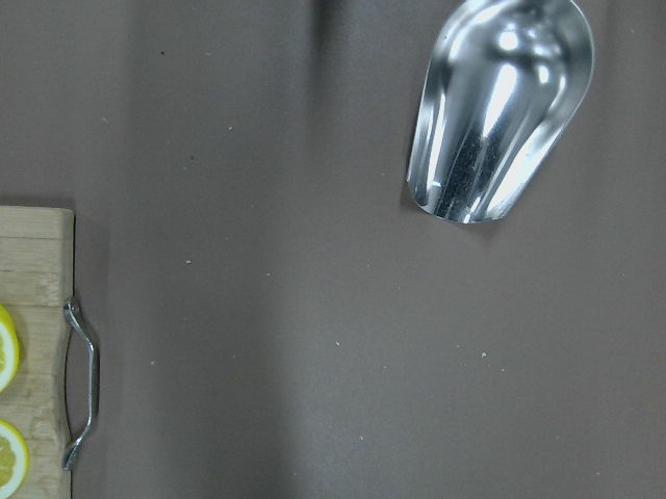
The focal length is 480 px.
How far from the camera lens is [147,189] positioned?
1.087 feet

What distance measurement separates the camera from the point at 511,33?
0.298 metres

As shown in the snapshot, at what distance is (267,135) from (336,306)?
0.127 meters

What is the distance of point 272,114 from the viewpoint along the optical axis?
0.330 meters

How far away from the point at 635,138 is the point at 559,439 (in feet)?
0.721

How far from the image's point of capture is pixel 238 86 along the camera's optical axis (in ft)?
1.079

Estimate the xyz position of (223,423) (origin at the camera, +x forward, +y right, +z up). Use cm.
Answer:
(34.0, -7.8, -12.4)

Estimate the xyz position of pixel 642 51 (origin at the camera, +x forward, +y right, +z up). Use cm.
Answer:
(33.3, 21.4, 13.7)

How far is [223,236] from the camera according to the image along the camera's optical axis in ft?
1.095

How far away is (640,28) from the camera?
0.332 m

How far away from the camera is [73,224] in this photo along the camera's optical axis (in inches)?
12.91

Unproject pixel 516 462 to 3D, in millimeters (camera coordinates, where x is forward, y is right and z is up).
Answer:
(345, 131, -154)

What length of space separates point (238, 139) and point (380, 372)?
19.0 cm

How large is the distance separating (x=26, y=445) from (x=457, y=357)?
0.981 ft

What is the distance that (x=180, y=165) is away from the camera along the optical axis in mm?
331

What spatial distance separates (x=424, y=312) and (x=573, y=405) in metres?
0.128

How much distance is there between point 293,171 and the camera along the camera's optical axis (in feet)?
1.090

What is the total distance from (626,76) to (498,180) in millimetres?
125
